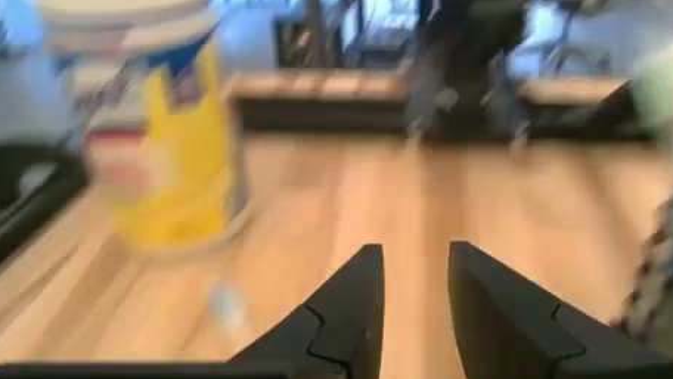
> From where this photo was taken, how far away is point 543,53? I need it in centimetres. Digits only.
281.6
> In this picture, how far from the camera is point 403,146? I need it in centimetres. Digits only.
50.3
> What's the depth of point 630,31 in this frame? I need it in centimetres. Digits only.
311.4
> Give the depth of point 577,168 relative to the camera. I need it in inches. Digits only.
17.6
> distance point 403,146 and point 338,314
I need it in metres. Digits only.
0.443
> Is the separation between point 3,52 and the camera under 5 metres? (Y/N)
Y
